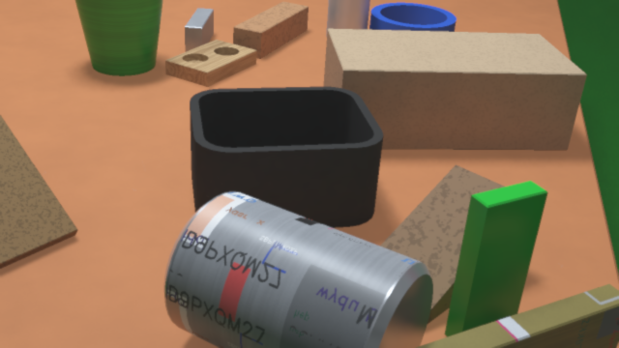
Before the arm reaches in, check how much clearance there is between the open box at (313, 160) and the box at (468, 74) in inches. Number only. 0.6
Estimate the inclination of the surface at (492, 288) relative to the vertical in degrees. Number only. 0
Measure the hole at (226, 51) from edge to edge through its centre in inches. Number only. 1.0
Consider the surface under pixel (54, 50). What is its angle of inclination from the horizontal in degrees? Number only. 0
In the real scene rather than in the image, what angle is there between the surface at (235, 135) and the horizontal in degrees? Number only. 90
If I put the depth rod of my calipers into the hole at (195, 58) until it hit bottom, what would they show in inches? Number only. 0.3
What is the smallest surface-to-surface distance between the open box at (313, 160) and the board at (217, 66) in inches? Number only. 5.6
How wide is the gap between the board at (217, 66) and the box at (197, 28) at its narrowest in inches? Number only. 0.3
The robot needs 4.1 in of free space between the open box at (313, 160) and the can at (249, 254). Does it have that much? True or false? false
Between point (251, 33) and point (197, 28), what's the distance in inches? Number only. 2.1
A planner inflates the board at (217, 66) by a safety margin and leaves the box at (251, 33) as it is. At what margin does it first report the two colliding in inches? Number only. 0.4
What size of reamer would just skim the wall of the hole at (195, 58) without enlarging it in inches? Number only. 1.0
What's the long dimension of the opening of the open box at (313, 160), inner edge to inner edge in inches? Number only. 4.3
